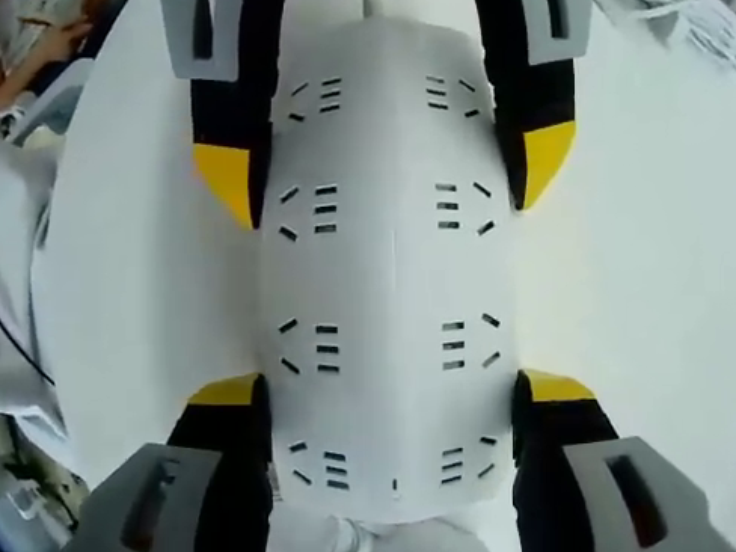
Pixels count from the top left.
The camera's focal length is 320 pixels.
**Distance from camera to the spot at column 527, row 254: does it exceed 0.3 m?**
Nope.

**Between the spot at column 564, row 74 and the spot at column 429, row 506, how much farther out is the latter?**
Roughly 0.027 m farther from the camera.

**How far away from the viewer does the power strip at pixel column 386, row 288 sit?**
About 0.097 m from the camera.

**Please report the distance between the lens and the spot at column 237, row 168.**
It's about 0.097 m away.

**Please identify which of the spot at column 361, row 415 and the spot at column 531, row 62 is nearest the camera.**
It's the spot at column 531, row 62.

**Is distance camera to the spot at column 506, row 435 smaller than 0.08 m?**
Nope.

